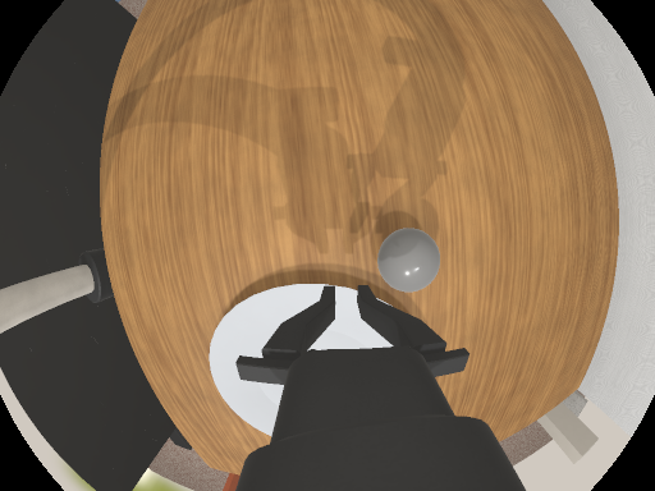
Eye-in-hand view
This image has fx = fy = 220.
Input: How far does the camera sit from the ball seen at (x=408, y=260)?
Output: 163 millimeters
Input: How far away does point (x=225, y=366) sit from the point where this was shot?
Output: 226 millimeters
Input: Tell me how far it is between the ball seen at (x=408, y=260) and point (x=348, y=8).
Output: 330 millimeters
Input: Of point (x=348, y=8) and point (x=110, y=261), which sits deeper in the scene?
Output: point (x=110, y=261)
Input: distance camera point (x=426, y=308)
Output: 224 millimeters
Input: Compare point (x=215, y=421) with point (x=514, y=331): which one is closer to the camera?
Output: point (x=514, y=331)
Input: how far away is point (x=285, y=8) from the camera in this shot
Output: 178 millimeters
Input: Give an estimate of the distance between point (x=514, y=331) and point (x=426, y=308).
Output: 170 millimeters
